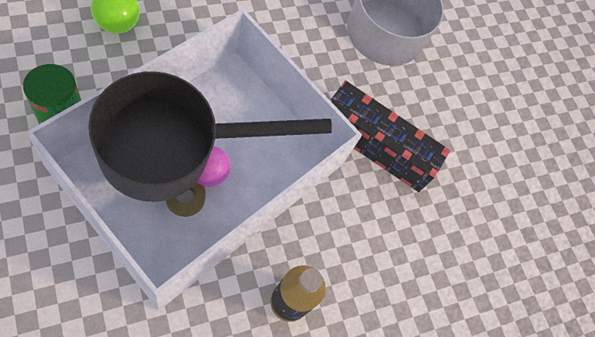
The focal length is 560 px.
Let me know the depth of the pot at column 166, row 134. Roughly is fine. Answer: About 87 centimeters
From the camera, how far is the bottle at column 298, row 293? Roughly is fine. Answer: About 76 centimeters
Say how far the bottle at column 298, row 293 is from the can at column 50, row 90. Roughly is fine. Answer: About 47 centimeters
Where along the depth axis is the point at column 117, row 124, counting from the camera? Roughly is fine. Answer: About 85 centimeters
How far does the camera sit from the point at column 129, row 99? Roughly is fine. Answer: About 85 centimeters
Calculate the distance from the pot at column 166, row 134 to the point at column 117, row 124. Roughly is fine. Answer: About 7 centimeters
